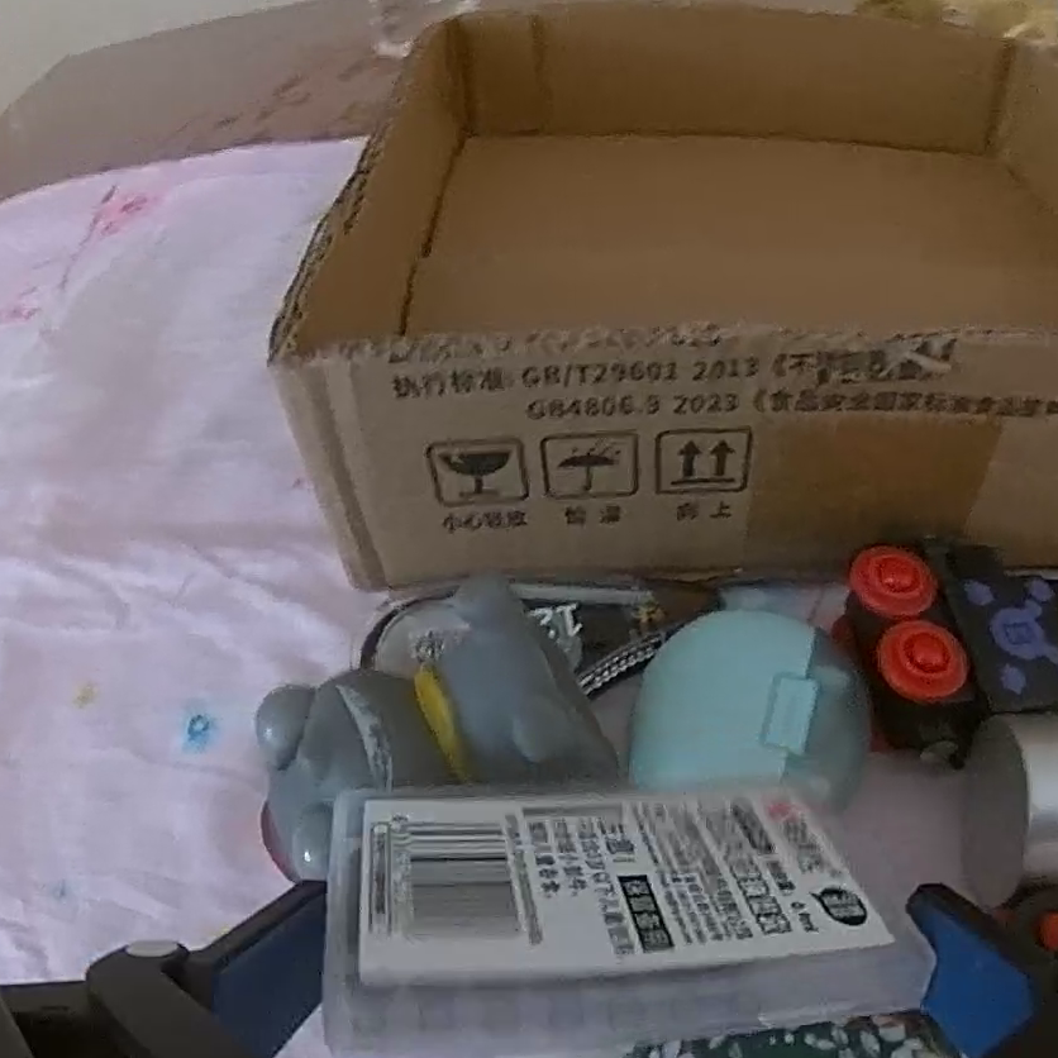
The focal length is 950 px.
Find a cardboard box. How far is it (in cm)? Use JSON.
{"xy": [815, 454], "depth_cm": 19.8}
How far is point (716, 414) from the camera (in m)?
0.19
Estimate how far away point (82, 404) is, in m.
0.27
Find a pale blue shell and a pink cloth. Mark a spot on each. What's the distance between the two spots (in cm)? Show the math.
Pale blue shell: at (752, 708), depth ~ 19.2 cm
Pink cloth: at (5, 581), depth ~ 23.1 cm
Difference in the image plane ~ 20.9 cm
Depth difference = 23.1 - 19.2 = 3.9 cm
Straight-line distance = sqrt(difference in the image plane**2 + depth difference**2) = sqrt(20.9**2 + 3.9**2) = 21.3 cm
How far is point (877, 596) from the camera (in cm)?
20.0
